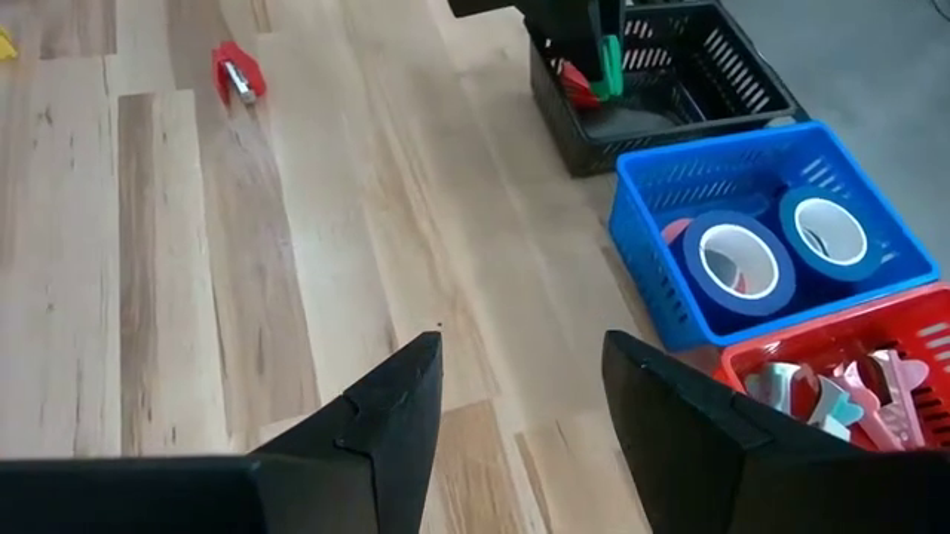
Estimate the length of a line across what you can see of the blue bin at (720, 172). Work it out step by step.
True size ~ 14.9 cm
Edge pixels: (627, 265), (874, 187)
Apparent size = sqrt((874 - 627)**2 + (265 - 187)**2) = 259 px
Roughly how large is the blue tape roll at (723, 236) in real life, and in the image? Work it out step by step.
True size ~ 6.2 cm
Edge pixels: (709, 212), (763, 318)
Apparent size = sqrt((763 - 709)**2 + (318 - 212)**2) = 119 px
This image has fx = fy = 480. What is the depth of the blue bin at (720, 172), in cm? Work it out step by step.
Distance = focal length * true size / apparent size = 480 * 14.9 / 259 = 27.6 cm
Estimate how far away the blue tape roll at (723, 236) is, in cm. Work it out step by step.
Distance = focal length * true size / apparent size = 480 * 6.2 / 119 = 25.0 cm
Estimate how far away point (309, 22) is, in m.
0.356
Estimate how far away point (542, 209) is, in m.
0.308
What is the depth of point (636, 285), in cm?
28.7
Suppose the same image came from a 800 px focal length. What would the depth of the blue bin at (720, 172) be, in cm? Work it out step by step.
Distance = focal length * true size / apparent size = 800 * 14.9 / 259 = 46.0 cm
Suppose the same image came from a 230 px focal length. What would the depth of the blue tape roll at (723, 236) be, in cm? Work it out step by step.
Distance = focal length * true size / apparent size = 230 * 6.2 / 119 = 12.0 cm
